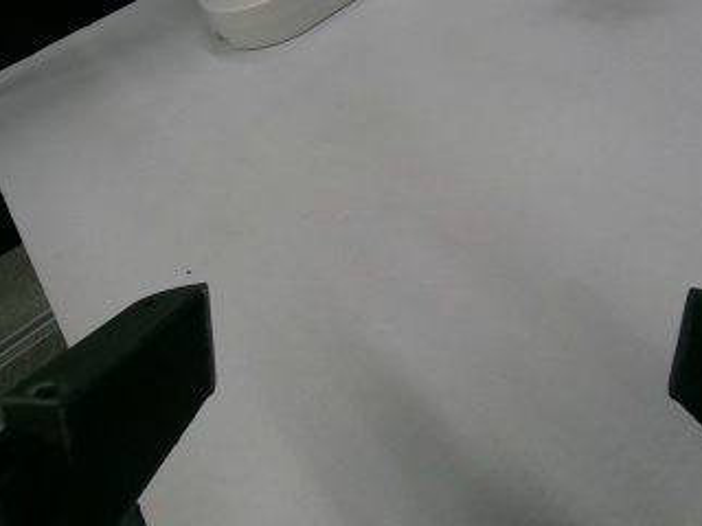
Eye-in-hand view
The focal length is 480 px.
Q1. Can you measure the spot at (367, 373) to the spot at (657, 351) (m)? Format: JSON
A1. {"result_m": 0.097}

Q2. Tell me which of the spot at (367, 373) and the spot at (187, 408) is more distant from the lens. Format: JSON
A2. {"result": "spot at (367, 373)"}

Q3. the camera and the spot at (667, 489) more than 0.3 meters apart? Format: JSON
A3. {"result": false}

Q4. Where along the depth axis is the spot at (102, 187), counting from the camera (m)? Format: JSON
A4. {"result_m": 0.305}

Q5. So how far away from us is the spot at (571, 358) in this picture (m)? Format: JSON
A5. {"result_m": 0.153}

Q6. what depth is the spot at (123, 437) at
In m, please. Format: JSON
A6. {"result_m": 0.070}

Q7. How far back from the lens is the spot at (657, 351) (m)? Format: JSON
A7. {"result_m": 0.144}

